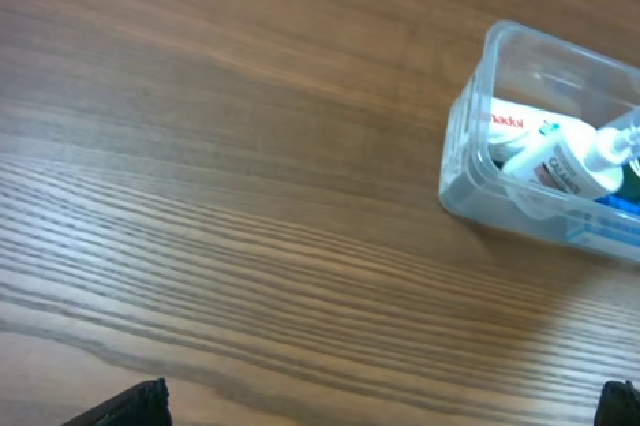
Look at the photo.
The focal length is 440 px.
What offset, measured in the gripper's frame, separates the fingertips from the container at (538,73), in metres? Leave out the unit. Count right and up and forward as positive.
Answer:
[0.125, 0.040, 0.319]
